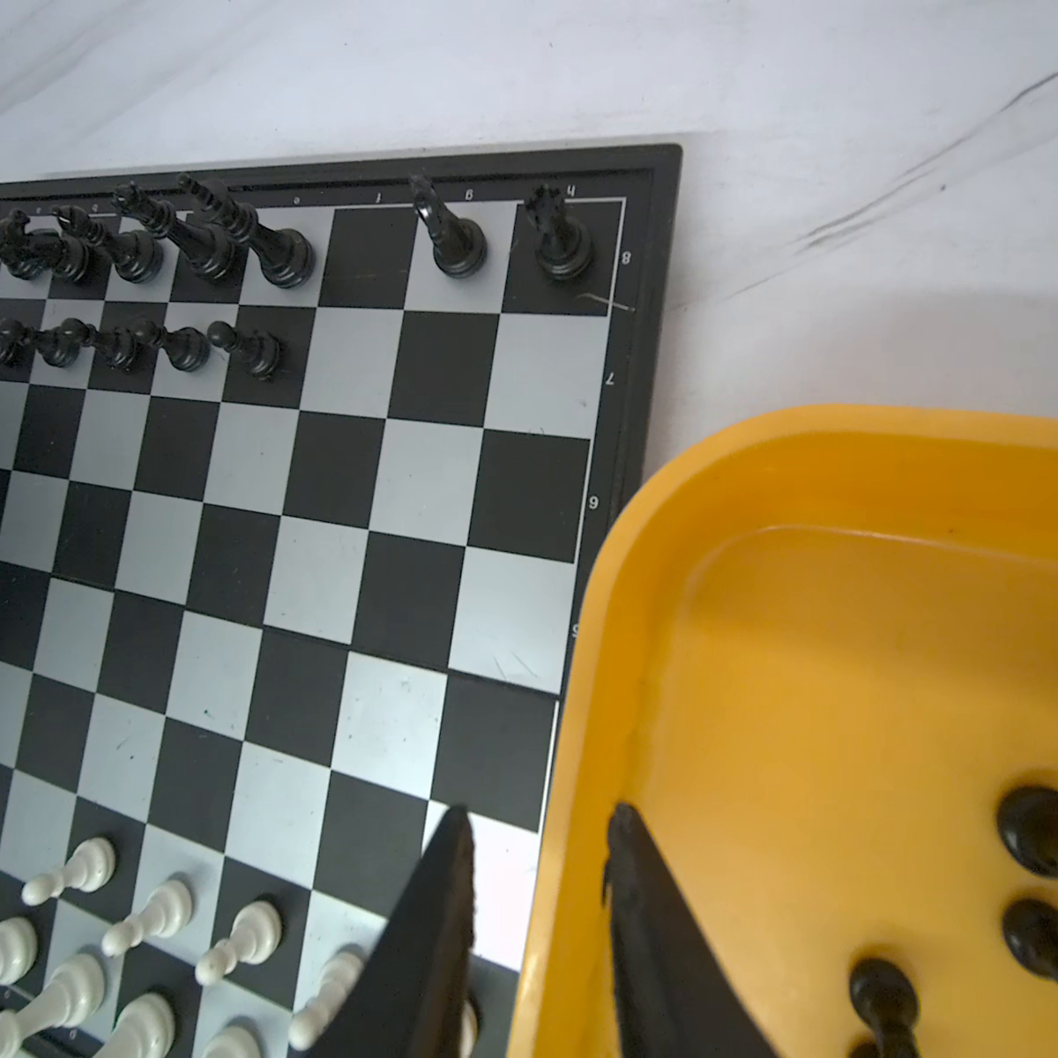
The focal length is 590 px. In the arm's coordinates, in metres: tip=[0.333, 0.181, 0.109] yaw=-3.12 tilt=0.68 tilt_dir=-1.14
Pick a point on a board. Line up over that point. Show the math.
Board: pixel (248, 607)
Going straight down, the gripper lands at: (574, 779)
Offset right in the image ≈ -0.127 m
Offset up in the image ≈ 0.032 m
Image right, in the arm's axes = (cos(yaw), sin(yaw)) = (cos(-3.12), sin(-3.12)) = (-1.000, -0.022)
Image up, in the arm's axes = (-sin(yaw), cos(yaw)) = (0.022, -1.000)
Move = offset right × image right + offset up × image up = -0.127 × (-1.000, -0.022) + 0.032 × (0.022, -1.000) = (0.128, -0.029) m
Goal = tip + move = (0.333, 0.181) + (0.128, -0.029) = (0.461, 0.152) m
Length of the move = √(0.128² + (-0.029)²) = 0.131 m
Lined up before moving (within 0.02 m)? 0.131 ≥ 0.02, so no
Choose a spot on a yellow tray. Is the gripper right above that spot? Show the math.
Yellow tray: pixel (905, 611)
Going straight down, the gripper lands at: (574, 779)
Offset right in the image ≈ 0.080 m
Offset up in the image ≈ 0.031 m
Image right, in the arm's axes = (cos(yaw), sin(yaw)) = (cos(-3.12), sin(-3.12)) = (-1.000, -0.022)
Image up, in the arm's axes = (-sin(yaw), cos(yaw)) = (0.022, -1.000)
Move = offset right × image right + offset up × image up = 0.080 × (-1.000, -0.022) + 0.031 × (0.022, -1.000) = (-0.079, -0.033) m
Goal = tip + move = (0.333, 0.181) + (-0.079, -0.033) = (0.254, 0.148) m
Length of the move = √((-0.079)² + (-0.033)²) = 0.086 m
Lined up (within 0.02 m)? 0.086 ≥ 0.02, so no
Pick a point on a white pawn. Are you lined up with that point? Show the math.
White pawn: pixel (6, 957)
Going straight down, the gripper lands at: (574, 779)
Offset right in the image ≈ -0.220 m
Offset up in the image ≈ -0.085 m
Image right, in the arm's axes = (cos(yaw), sin(yaw)) = (cos(-3.12), sin(-3.12)) = (-1.000, -0.022)
Image up, in the arm's axes = (-sin(yaw), cos(yaw)) = (0.022, -1.000)
Move = offset right × image right + offset up × image up = -0.220 × (-1.000, -0.022) + (-0.085) × (0.022, -1.000) = (0.218, 0.090) m
Goal = tip + move = (0.333, 0.181) + (0.218, 0.090) = (0.551, 0.271) m
Length of the move = √(0.218² + 0.090²) = 0.236 m
Lined up (within 0.02 m)? 0.236 ≥ 0.02, so no
